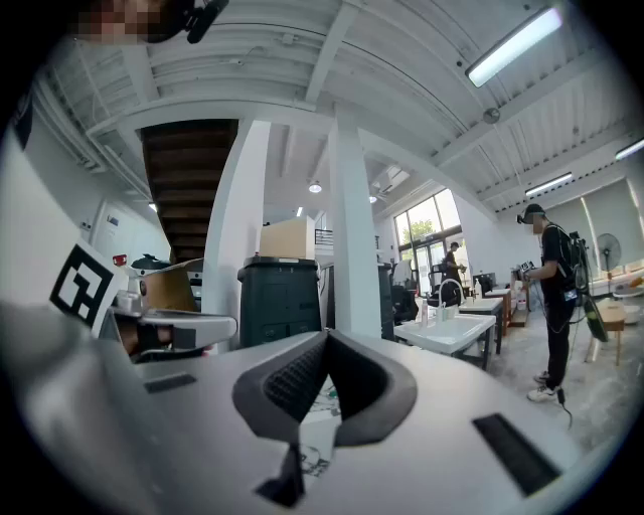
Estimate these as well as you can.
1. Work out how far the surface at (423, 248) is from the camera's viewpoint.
approx. 572 cm
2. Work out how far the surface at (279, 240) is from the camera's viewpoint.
approx. 240 cm
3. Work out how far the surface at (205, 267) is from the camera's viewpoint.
approx. 80 cm
